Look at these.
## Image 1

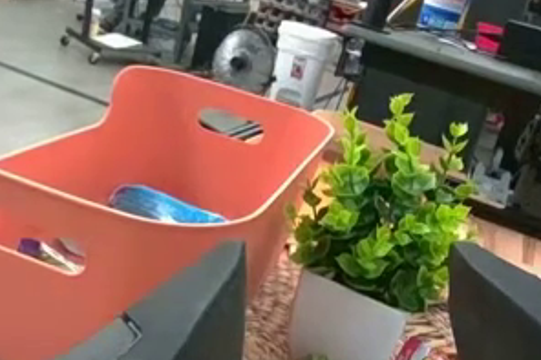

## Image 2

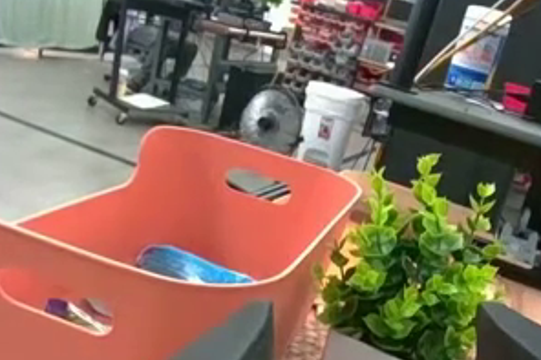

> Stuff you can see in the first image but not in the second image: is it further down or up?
down
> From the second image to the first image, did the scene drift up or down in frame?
up
